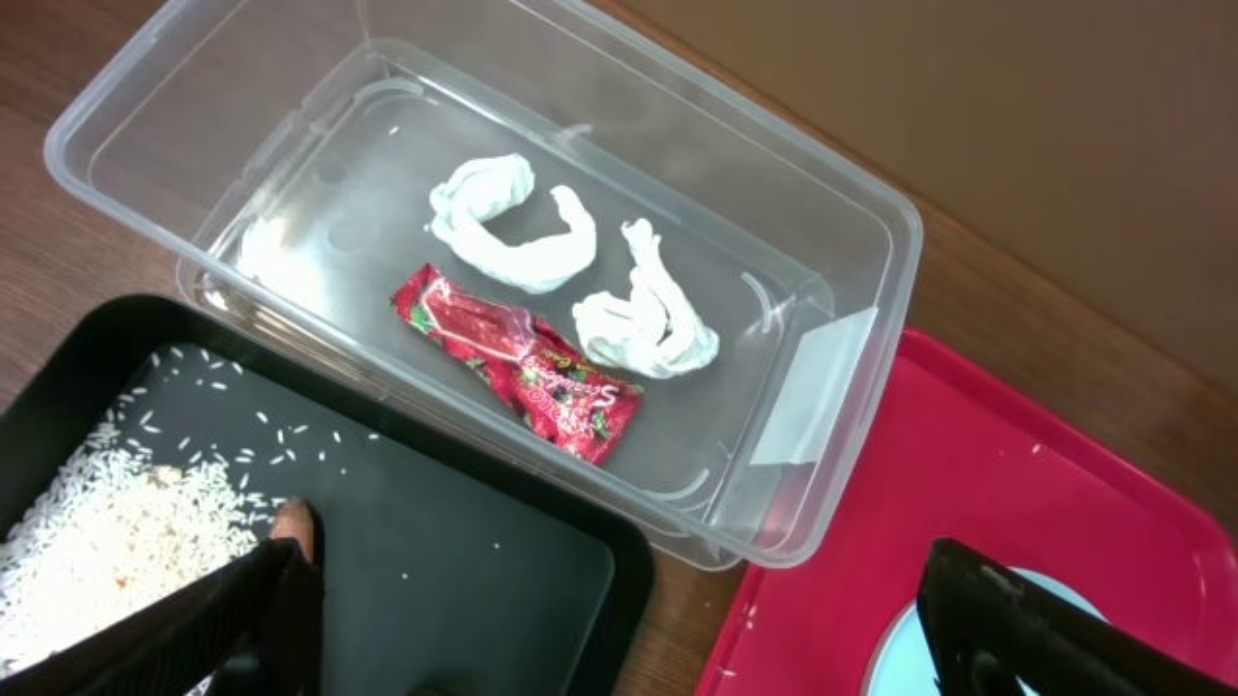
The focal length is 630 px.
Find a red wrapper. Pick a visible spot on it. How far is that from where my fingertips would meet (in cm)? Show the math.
Where the fingertips would meet: at (613, 572), depth ~ 9.5 cm
Red wrapper: at (569, 399), depth ~ 32.2 cm
Ahead = object depth - fingertip depth = 32.2 - 9.5 = 22.7 cm
Right of the fingertips ~ -2.4 cm
Down from the fingertips ~ -0.9 cm
Total distance = sqrt(ahead**2 + right**2 + down**2) = sqrt(22.7**2 + (-2.4)**2 + (-0.9)**2) = 22.8 cm
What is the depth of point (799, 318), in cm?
37.1
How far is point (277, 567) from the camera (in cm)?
8.6
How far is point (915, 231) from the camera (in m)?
0.292
